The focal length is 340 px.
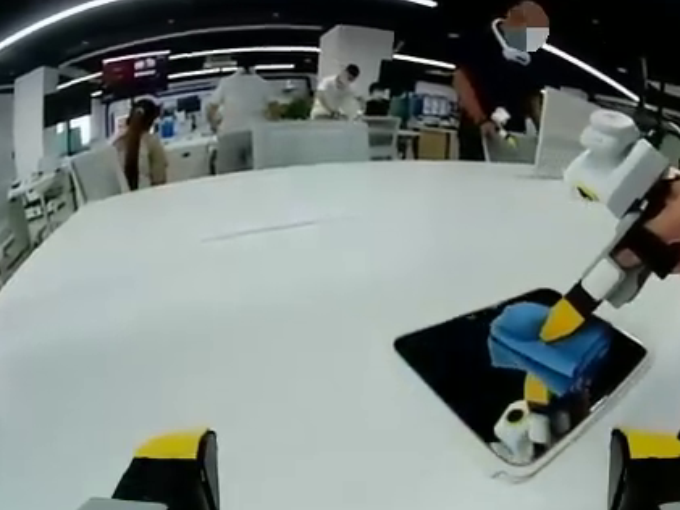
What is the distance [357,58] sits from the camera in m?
5.64

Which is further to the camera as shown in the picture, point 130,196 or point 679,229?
point 130,196

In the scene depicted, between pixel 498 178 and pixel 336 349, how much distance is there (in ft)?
3.61

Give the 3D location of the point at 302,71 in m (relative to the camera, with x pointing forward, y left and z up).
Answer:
(6.076, 0.881, 3.610)

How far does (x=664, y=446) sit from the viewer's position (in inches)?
2.14

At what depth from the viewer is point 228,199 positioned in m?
0.86

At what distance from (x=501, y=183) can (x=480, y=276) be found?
78.5cm

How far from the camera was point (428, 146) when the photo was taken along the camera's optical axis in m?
5.00

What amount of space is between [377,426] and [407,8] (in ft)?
20.82

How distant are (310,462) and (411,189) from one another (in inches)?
31.60

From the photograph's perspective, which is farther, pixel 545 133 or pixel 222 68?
pixel 222 68

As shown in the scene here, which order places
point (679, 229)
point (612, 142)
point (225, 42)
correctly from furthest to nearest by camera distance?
point (225, 42) > point (612, 142) > point (679, 229)

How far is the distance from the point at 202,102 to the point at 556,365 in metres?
7.15

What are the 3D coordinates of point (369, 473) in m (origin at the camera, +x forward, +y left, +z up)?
(0.183, -0.013, -0.136)

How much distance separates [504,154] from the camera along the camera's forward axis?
1.66m

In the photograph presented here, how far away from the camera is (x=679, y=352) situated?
23.8 centimetres

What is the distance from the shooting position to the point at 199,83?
5789mm

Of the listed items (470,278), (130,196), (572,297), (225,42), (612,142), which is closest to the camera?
(612,142)

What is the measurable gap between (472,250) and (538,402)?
1.064 ft

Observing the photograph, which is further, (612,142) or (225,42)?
(225,42)

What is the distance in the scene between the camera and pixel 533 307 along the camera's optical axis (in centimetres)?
27.3

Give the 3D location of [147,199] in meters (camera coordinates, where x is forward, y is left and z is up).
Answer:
(0.996, 0.643, 0.196)

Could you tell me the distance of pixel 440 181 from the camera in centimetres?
101.5
